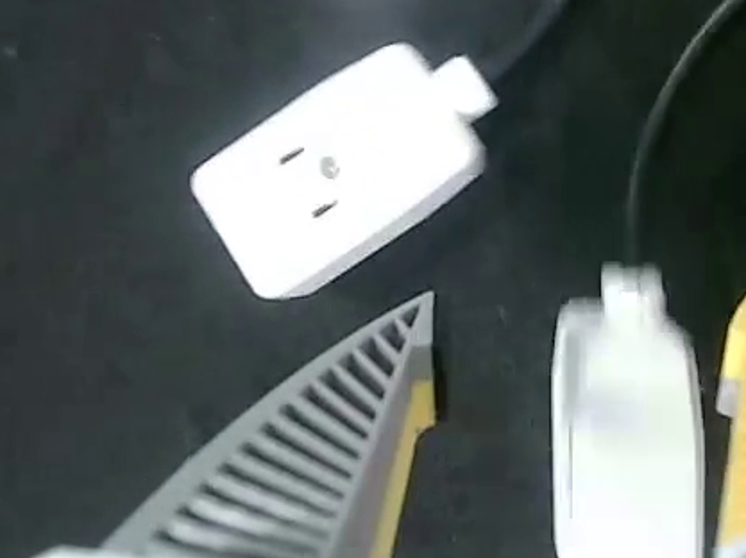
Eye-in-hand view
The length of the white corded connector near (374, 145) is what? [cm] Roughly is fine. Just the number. 6
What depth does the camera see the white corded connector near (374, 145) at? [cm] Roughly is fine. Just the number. 15
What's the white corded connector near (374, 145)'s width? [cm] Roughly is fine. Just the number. 3
